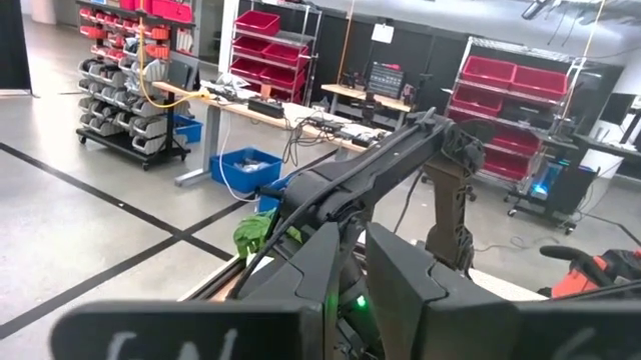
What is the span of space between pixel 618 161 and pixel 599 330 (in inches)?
170.13

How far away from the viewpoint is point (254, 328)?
3.4 centimetres

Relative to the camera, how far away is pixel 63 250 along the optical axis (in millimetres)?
1749

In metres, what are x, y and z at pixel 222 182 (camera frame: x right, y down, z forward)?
(-0.877, -0.003, 2.836)

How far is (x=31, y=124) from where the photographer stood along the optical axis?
313.6cm

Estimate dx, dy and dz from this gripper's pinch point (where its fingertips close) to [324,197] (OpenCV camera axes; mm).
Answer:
(-9, -6, 176)

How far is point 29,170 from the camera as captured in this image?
7.856ft

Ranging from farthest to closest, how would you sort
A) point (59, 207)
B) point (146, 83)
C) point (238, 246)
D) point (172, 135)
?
point (172, 135) > point (146, 83) > point (59, 207) > point (238, 246)

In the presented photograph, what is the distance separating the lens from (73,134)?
315.3cm

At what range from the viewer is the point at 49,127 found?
317.6 cm

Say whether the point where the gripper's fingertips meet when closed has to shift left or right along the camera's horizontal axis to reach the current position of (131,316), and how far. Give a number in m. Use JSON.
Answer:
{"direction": "left", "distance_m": 0.030}

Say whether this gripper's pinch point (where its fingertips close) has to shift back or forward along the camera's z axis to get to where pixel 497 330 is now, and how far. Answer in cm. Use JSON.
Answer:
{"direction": "back", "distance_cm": 7.1}

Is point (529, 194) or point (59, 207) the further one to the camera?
point (529, 194)

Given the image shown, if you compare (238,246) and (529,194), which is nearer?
(238,246)

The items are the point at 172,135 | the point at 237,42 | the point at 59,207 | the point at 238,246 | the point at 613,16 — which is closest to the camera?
the point at 238,246

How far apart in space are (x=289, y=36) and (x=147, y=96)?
8.972 feet

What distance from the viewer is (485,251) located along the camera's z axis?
8.848 ft

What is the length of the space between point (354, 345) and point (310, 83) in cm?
467.9

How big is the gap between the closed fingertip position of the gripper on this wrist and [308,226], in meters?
0.175

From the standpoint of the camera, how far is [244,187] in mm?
2685

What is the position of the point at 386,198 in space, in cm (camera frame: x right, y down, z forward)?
(64.8, 16.1, 334.4)

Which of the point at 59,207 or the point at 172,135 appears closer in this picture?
the point at 59,207

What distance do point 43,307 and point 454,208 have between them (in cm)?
177.5

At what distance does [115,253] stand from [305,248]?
2.114 meters

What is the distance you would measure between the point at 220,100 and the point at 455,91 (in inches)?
113.57

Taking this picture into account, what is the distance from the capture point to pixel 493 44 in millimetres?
3864

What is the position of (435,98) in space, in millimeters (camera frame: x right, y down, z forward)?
(1436, -1083, 4143)
